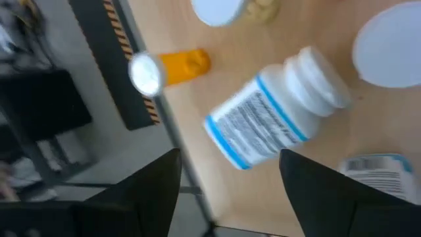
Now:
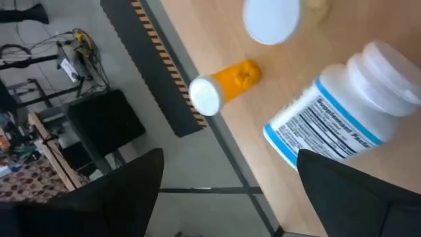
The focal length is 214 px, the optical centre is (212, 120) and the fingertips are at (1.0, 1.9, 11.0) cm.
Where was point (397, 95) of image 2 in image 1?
[322, 97]
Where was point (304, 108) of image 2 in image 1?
[243, 101]
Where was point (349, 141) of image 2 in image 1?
[280, 136]
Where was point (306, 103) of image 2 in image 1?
[246, 97]
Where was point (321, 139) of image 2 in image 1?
[256, 133]
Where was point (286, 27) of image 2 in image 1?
[229, 10]
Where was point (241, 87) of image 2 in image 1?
[188, 74]
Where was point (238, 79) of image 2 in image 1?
[186, 66]
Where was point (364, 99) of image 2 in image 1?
[295, 98]
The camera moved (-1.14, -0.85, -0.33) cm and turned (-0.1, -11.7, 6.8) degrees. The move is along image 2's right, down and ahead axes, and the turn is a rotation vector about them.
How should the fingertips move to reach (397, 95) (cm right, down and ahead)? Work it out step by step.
In image 1: (322, 97)
Lens distortion: small
Without the rotation = (322, 97) rotated by (0.1, 11.7, -6.8) degrees = (380, 76)
Shift in y = 76 - 95 = -19 px
Pixels from centre = 76 - 120 = -44 px
Depth = (focal length · move down - pixels from centre · move ahead) / shift = (214 · (-0.85) - (-44) · (-0.33)) / (-19) = (-181.9 - 14.52) / (-19) = -196.42 / (-19) = 10.3 cm
Right of the camera ≈ 9.1 cm
Down from the camera ≈ -1.2 cm
Offset = (right, down, depth) - fingertips = (9.1, -1.2, 10.3) - (1.0, 1.9, 11.0) = (8.1, -3.1, -0.7) cm
Would closing now pinch that exact spot? no
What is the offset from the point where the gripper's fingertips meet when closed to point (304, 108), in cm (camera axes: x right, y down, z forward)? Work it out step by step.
In image 1: (243, 101)
Lens distortion: small
Without the rotation = (243, 101) rotated by (0.1, 11.7, -6.8) degrees = (287, 93)
Shift in x = 287 - 304 = -17 px
Pixels from centre = 287 - 212 = 75 px
Depth = (focal length · move right - pixels from centre · move ahead) / shift = (214 · (-1.14) - 75 · (-0.33)) / (-17) = (-243.96 - (-24.75)) / (-17) = -219.21 / (-17) = 12.9 cm
Right of the camera = (x - centre x) · depth / focal length = (304 - 212) · 12.9 / 214 = 5.5 cm
Down from the camera = (y - centre y) · depth / focal length = (108 - 120) · 12.9 / 214 = -0.7 cm
Offset = (right, down, depth) - fingertips = (5.5, -0.7, 12.9) - (1.0, 1.9, 11.0) = (4.5, -2.6, 1.9) cm
Would closing now pinch that exact spot? no
